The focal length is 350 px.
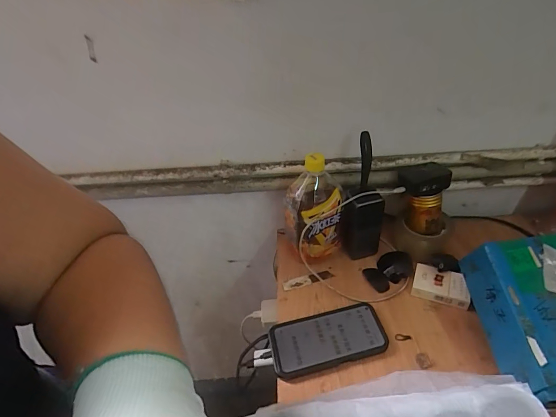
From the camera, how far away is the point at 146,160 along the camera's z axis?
2.021 ft

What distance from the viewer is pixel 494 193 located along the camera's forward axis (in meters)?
0.68

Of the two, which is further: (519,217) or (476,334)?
(519,217)

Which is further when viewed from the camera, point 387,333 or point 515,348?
point 387,333

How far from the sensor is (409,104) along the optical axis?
565mm

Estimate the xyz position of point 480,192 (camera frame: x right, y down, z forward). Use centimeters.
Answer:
(41.1, -3.2, 67.7)

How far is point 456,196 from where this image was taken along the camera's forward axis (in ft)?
2.26

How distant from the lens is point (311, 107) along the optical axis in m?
0.60

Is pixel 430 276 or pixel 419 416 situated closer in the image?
pixel 419 416

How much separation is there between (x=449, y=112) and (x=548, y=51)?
0.16m

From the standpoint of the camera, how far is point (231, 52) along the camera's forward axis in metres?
0.51

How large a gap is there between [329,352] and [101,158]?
0.47 m

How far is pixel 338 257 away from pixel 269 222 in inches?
6.65

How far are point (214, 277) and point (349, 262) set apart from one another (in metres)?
0.35

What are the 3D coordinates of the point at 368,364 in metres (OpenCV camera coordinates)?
(0.128, 0.221, 0.486)

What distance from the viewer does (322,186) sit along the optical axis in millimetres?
628

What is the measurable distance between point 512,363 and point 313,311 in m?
0.28

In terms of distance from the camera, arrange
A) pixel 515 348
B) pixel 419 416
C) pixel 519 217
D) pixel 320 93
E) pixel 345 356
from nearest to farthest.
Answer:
pixel 419 416, pixel 515 348, pixel 345 356, pixel 320 93, pixel 519 217

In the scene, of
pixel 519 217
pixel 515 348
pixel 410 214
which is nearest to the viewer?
pixel 515 348

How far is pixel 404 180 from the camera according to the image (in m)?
0.59

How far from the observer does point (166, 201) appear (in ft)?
2.17

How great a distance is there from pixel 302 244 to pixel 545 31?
46.5cm

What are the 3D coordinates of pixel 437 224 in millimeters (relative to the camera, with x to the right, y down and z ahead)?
(280, 29, 594)
